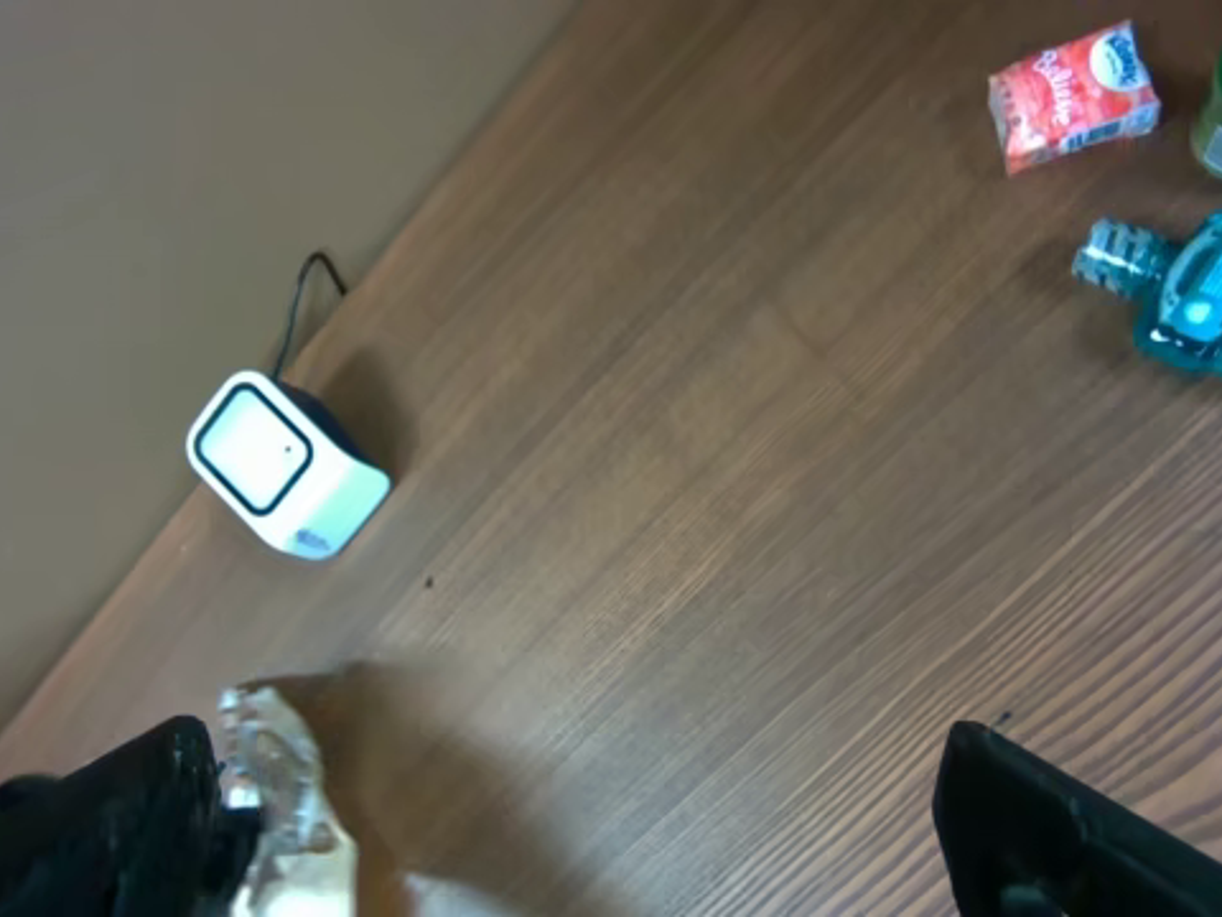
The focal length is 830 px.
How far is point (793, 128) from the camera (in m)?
0.54
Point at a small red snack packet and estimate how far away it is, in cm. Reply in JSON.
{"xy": [1073, 98], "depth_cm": 44.0}
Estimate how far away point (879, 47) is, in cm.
52.8
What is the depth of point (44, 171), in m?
0.49
